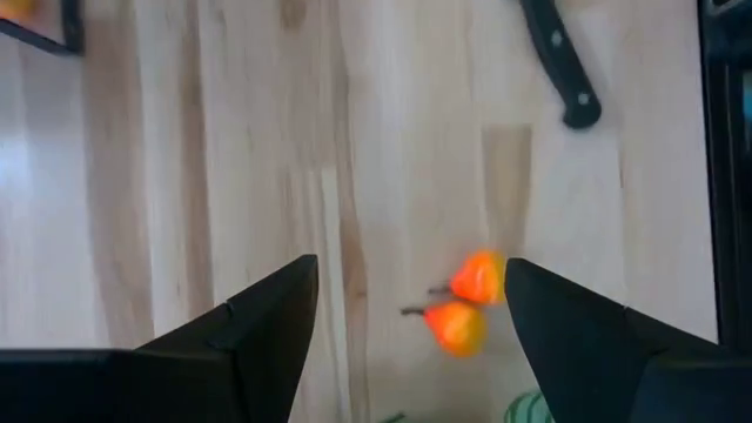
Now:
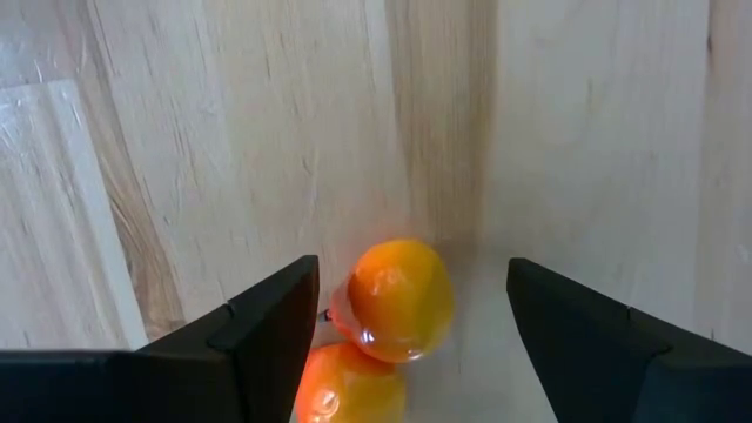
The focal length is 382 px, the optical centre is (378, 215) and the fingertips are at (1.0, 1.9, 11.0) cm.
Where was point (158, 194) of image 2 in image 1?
[365, 225]
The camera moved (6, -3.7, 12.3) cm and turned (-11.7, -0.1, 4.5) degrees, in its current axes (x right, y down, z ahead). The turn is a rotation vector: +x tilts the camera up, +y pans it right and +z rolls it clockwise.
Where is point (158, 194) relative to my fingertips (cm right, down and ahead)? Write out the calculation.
Same point in image 1: (365, 225)
Lens distortion: small
With the camera's turn undone = (365, 225) rotated by (11.7, 0.1, -4.5) degrees = (363, 147)
Parallax in x = 363 - 158 = 205 px
Pixels from centre = 363 - 378 = -15 px
Depth = (focal length × move right - pixels from centre × move ahead) / parallax = (382 × 6 - (-15) × 12.3) / 205 = (2292 - (-184.5)) / 205 = 2476.5 / 205 = 12.1 cm
Right of the camera = (x - centre x) × depth / focal length = (158 - 378) × 12.1 / 382 = -7.0 cm
Down from the camera = (y - centre y) × depth / focal length = (194 - 215) × 12.1 / 382 = -0.7 cm
From the fingertips = (right, down, depth) - fingertips = (-7.0, -0.7, 12.1) - (1.0, 1.9, 11.0) = (-8.0, -2.6, 1.1) cm
Would closing now pinch that exact spot? no
